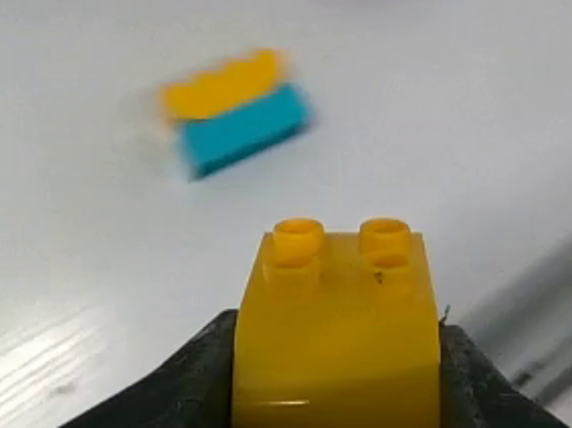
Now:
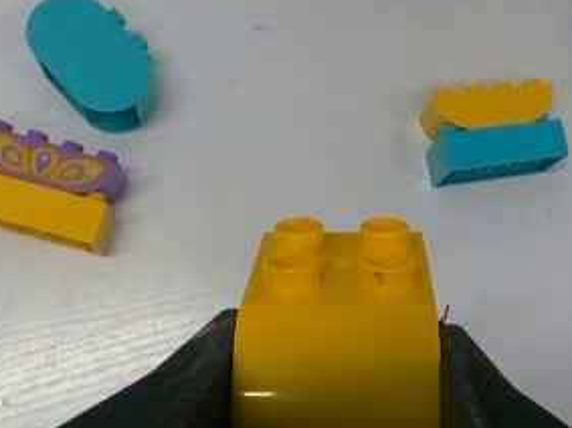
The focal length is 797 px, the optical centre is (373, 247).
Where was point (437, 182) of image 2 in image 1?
[193, 177]
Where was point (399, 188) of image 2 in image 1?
[156, 193]
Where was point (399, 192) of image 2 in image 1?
[157, 197]
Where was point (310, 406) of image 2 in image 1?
moved
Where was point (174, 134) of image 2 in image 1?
out of view
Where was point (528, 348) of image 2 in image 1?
hidden
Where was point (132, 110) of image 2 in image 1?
out of view
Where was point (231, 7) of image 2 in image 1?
out of view
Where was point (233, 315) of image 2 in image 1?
on the gripper
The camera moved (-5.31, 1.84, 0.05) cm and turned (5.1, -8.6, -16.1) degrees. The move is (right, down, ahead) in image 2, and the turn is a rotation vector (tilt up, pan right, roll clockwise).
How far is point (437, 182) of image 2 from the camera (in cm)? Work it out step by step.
In image 1: (193, 177)
Lens distortion: small
Corrected for the turn = (193, 177) rotated by (-5.1, 8.6, 16.1) degrees = (331, 219)
Parallax in x = 331 − 437 = -106 px
Pixels from centre = 331 − 373 = -42 px
Depth = (focal length × move right − pixels from centre × move ahead) ÷ parallax = (797 × (-5.31) − (-42) × 0.05) ÷ (-106) = (-4232.07 − (-2.1)) ÷ (-106) = -4229.97 ÷ (-106) = 39.9 cm
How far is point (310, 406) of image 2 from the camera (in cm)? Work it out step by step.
In image 1: it moved, so can't triangulate
Depth ≈ 12.1 cm
